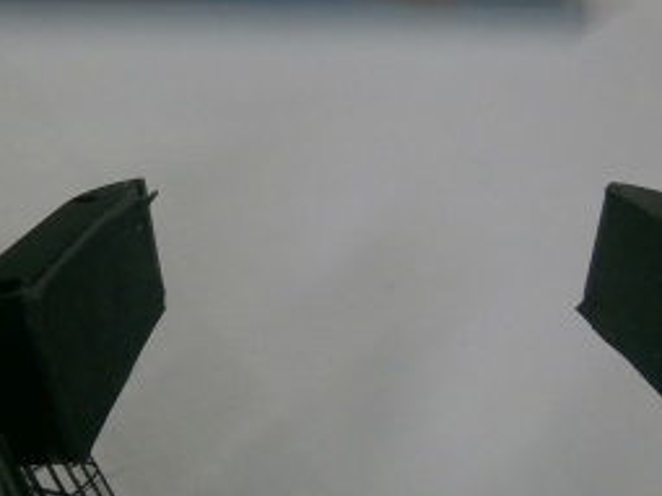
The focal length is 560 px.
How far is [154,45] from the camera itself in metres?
0.235

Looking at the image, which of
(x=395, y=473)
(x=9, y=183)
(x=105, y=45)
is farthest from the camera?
(x=105, y=45)

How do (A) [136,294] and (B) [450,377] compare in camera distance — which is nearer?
(A) [136,294]

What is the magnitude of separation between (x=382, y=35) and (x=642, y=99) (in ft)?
0.385

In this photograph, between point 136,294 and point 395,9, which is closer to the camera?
point 136,294

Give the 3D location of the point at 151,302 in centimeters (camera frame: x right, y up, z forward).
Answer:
(-3.2, -1.0, 10.2)

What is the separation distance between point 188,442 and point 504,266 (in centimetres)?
12.0

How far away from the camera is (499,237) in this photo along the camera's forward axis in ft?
0.666

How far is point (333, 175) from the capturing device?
0.689ft

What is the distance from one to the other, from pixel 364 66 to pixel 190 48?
0.239 ft

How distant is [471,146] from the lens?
22.3 cm

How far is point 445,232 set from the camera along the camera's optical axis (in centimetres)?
20.2

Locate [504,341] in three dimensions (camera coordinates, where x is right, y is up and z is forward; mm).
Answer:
(57, -31, 183)

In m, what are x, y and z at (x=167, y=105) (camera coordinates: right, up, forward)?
(-0.063, 0.055, 0.220)

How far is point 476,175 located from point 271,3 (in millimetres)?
122

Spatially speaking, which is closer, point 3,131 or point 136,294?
point 136,294

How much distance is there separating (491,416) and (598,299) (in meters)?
0.083

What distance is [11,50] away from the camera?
22.7cm

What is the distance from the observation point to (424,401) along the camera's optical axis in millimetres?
171

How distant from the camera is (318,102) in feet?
0.746

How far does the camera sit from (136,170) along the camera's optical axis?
0.203 meters

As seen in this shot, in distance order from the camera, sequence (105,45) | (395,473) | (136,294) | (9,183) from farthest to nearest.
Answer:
1. (105,45)
2. (9,183)
3. (395,473)
4. (136,294)

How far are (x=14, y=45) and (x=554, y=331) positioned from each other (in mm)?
233
